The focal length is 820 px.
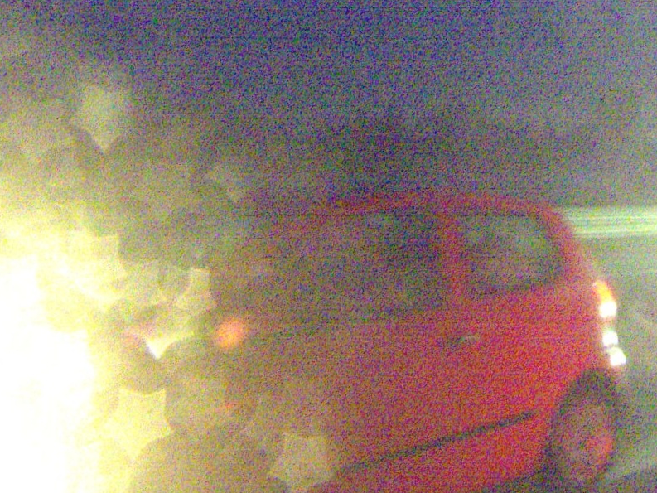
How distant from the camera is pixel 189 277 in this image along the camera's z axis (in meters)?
4.14

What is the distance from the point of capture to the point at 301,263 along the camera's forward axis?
12.0 feet

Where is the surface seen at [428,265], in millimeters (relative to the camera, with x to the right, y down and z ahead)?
(503, 88, 4081)

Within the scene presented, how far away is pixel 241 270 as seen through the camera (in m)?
4.11

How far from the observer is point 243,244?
13.9 ft

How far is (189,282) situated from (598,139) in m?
3.09

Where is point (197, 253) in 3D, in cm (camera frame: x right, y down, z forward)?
(-65, 3, 427)

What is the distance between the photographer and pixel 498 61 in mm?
2217

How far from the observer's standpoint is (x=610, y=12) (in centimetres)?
255

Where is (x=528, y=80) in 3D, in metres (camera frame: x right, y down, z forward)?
(0.65, -0.52, 2.59)

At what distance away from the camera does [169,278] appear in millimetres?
4232

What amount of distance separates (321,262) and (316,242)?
0.08 meters

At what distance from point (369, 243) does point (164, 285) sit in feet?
4.23

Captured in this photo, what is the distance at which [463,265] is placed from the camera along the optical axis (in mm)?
3925

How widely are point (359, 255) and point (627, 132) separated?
82.9 inches

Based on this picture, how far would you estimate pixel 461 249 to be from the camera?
12.8 ft

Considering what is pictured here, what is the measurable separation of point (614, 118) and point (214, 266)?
313 cm

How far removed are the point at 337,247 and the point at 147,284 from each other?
118cm
